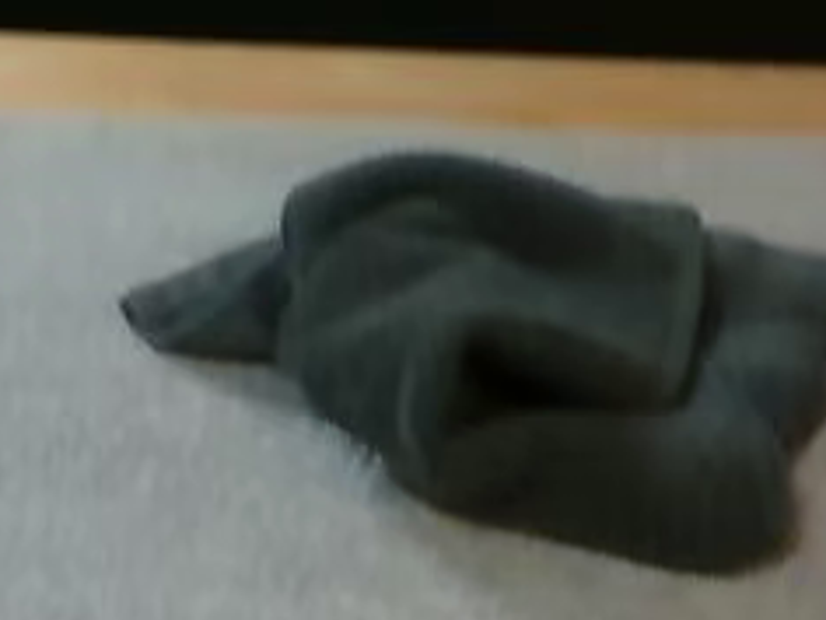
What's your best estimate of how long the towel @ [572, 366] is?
Approx. 21.1 centimetres
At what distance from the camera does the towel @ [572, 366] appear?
Approx. 60.4 centimetres
